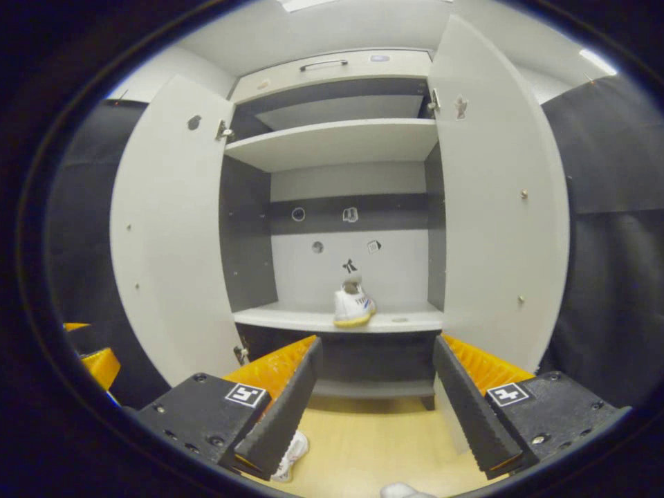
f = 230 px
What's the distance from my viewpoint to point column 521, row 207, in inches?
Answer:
Point column 521, row 207 has a depth from the camera of 4.9 inches.
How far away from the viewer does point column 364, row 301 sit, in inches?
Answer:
The distance between the lens and point column 364, row 301 is 16.4 inches.
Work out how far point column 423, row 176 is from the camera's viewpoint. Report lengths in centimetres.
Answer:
From the viewpoint of this photo, point column 423, row 176 is 59.2 centimetres away.
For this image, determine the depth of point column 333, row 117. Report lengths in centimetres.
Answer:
Measured from the camera, point column 333, row 117 is 58.2 centimetres away.
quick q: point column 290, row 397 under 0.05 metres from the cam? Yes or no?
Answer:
No.
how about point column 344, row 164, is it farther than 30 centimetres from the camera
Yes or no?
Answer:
Yes.
